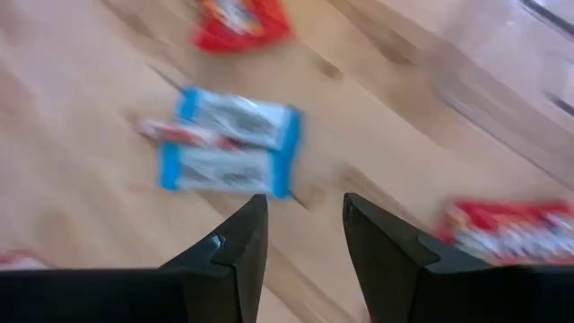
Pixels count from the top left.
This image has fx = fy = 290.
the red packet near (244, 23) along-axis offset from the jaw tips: 0.130 m
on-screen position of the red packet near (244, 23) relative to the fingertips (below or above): above
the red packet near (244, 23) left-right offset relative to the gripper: left: 0.040 m
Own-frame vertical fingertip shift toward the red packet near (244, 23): up
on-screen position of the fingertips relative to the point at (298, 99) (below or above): below
